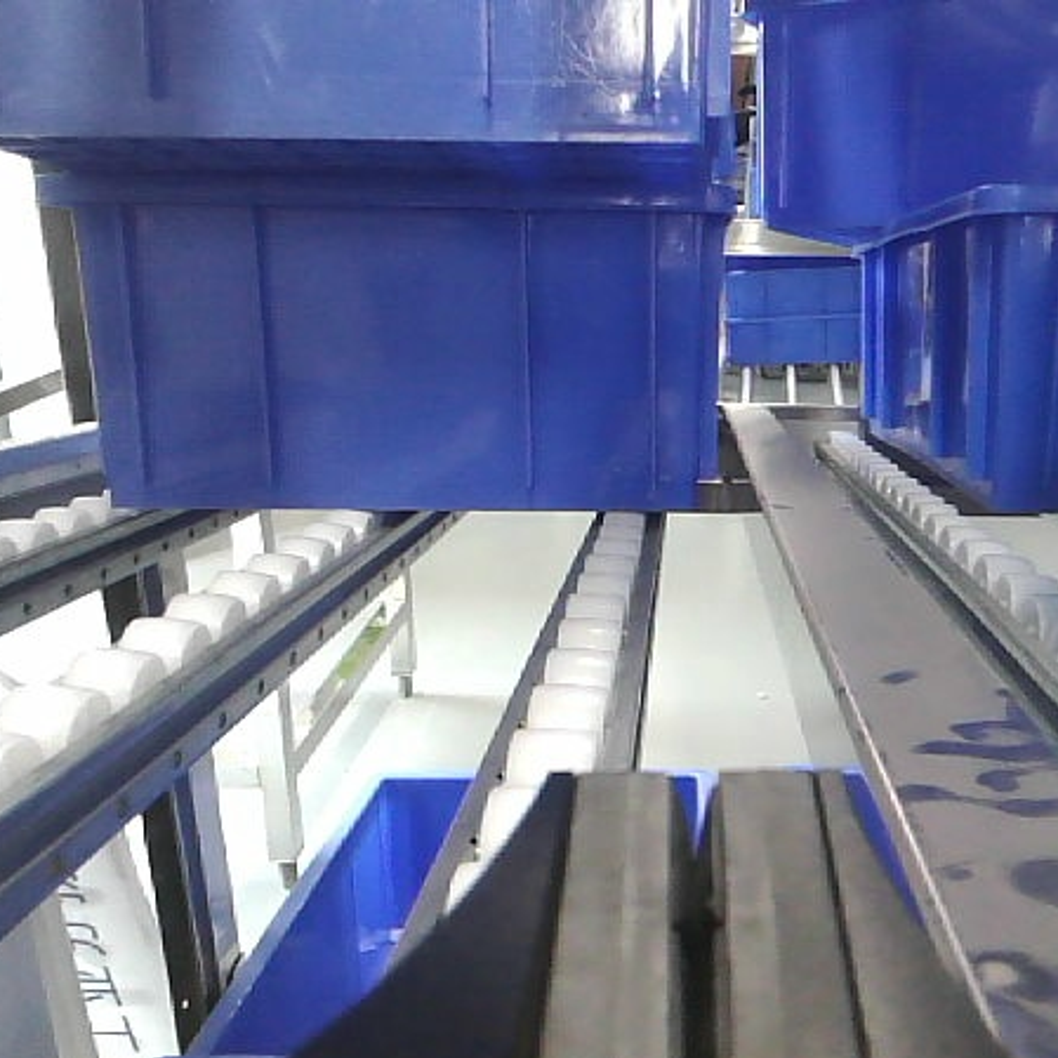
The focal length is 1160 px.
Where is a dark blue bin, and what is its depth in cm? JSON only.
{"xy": [378, 342], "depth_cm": 58.8}
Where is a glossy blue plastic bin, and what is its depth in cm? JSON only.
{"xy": [901, 104], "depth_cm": 81.0}
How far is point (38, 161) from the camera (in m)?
0.53
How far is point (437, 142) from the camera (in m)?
0.50
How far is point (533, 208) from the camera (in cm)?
56.8
